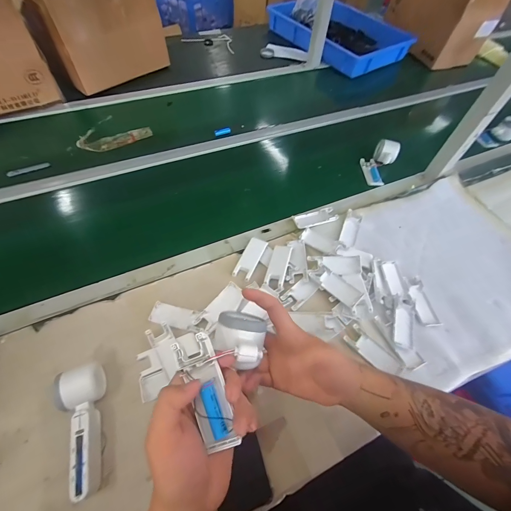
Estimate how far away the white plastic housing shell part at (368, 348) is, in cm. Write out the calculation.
Edge pixels: (346, 328), (398, 374)
Actual span ≈ 12.6 cm
Apparent span = √((398 − 346)² + (374 − 328)²) = 69 px
Focal length ≈ 260 px
Depth = focal length × actual span ÷ apparent span = 260 × 12.6 ÷ 69 = 47.5 cm
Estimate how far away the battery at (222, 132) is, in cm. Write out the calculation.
Edge pixels: (214, 134), (231, 130)
Actual span ≈ 5.3 cm
Apparent span = √((231 − 214)² + (134 − 130)²) = 17 px
Depth = focal length × actual span ÷ apparent span = 260 × 5.3 ÷ 17 = 81.1 cm
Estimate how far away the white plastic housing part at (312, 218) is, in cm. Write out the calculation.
Edge pixels: (295, 225), (337, 214)
Actual span ≈ 10.3 cm
Apparent span = √((337 − 295)² + (225 − 214)²) = 43 px
Depth = focal length × actual span ÷ apparent span = 260 × 10.3 ÷ 43 = 62.3 cm
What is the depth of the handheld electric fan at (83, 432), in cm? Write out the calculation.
Edge pixels: (79, 366), (79, 501)
Actual span ≈ 19.7 cm
Apparent span = 501 − 366 = 135 px
Depth = focal length × actual span ÷ apparent span = 260 × 19.7 ÷ 135 = 37.9 cm
